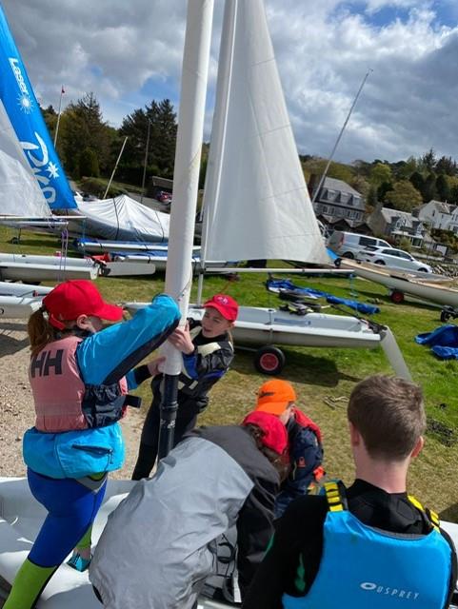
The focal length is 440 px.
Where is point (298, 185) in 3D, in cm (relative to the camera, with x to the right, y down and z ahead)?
(77, -132, 485)

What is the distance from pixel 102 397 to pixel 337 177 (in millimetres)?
82318

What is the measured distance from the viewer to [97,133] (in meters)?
51.0

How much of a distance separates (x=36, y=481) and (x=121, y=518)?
745 millimetres

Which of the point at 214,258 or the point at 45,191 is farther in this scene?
the point at 45,191

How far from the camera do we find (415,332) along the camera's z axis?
1086cm

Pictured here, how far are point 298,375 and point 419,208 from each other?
76.9 m

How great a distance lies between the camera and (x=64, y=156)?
161 ft

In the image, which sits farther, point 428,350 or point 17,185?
point 428,350

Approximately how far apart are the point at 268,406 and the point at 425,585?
136 centimetres

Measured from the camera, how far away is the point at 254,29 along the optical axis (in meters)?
4.08

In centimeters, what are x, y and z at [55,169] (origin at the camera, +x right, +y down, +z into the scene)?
(-245, -190, 621)

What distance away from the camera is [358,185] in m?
75.8

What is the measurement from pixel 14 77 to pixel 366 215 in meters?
66.5

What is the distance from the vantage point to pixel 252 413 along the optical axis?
2025mm

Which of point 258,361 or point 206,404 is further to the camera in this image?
point 258,361

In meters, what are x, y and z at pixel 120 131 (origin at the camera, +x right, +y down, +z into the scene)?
(-14.29, -22.75, 57.94)

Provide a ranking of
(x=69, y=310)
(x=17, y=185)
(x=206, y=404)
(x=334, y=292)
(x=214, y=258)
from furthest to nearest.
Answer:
(x=334, y=292), (x=17, y=185), (x=214, y=258), (x=206, y=404), (x=69, y=310)

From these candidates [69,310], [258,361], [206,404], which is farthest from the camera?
[258,361]

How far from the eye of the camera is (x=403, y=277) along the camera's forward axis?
50.4 ft

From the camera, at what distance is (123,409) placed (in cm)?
206

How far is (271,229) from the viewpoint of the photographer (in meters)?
4.57

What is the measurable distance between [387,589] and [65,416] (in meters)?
1.34
